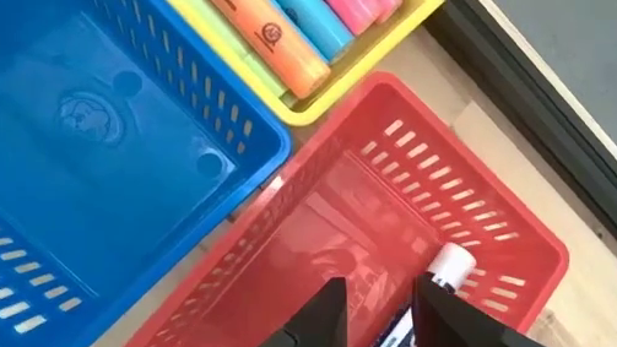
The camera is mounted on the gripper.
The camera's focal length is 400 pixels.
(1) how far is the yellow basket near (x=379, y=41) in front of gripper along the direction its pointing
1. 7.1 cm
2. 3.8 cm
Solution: 1. 7.1 cm
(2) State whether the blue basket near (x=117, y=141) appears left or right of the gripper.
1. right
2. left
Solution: 2. left
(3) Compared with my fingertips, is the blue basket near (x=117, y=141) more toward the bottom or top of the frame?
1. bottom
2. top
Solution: 2. top
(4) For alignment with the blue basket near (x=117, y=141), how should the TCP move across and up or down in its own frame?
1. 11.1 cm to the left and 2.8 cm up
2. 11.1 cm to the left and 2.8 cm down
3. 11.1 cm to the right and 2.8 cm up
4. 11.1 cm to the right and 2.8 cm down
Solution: 1. 11.1 cm to the left and 2.8 cm up
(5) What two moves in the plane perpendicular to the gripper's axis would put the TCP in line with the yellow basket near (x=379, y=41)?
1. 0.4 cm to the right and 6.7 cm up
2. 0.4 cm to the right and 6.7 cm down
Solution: 1. 0.4 cm to the right and 6.7 cm up
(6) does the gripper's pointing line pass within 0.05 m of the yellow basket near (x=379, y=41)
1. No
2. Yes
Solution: 1. No
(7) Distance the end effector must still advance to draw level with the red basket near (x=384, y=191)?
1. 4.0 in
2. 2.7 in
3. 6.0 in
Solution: 1. 4.0 in
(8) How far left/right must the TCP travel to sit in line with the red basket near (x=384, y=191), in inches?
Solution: 0.4 in to the right
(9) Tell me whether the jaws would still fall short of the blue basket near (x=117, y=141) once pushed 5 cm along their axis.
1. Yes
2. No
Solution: 1. Yes
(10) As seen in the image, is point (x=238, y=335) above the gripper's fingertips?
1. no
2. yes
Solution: 1. no
